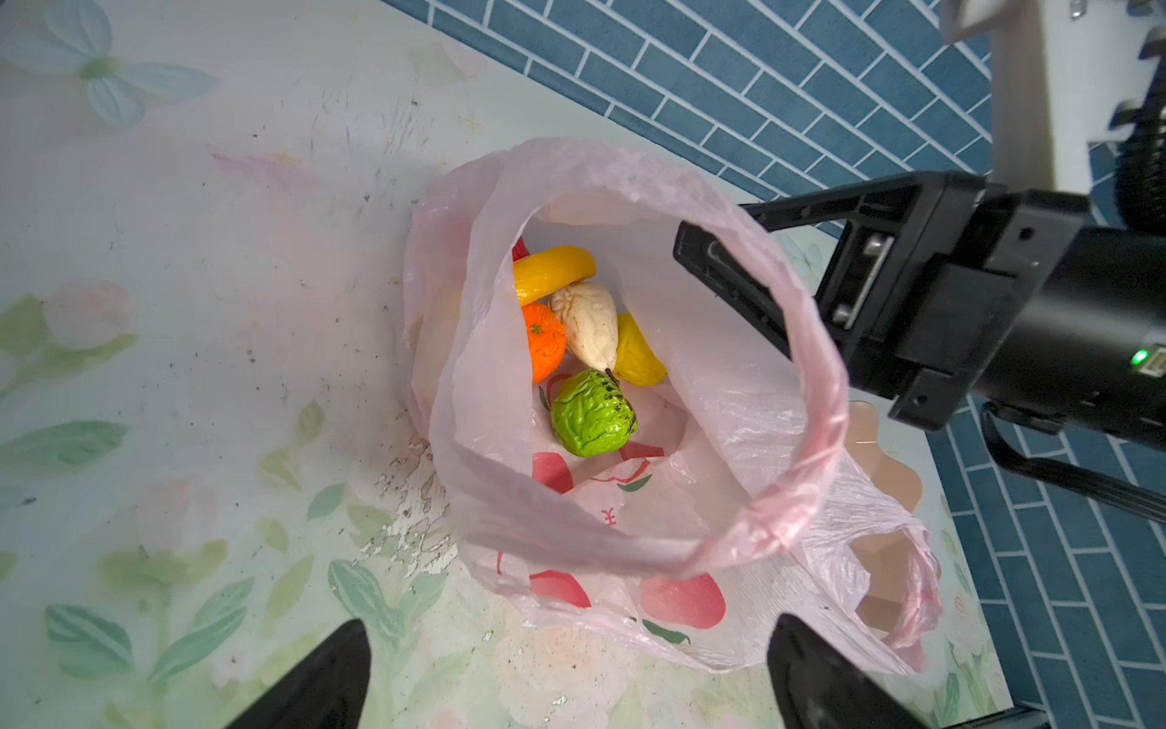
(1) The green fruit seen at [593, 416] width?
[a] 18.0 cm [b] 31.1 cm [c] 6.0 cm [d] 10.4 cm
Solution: [c]
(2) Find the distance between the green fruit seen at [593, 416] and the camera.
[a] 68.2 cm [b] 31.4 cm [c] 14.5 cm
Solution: [b]
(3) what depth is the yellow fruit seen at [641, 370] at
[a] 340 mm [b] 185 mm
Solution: [a]
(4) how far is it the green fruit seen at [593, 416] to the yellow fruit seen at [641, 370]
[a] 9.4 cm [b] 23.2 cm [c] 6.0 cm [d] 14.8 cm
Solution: [c]
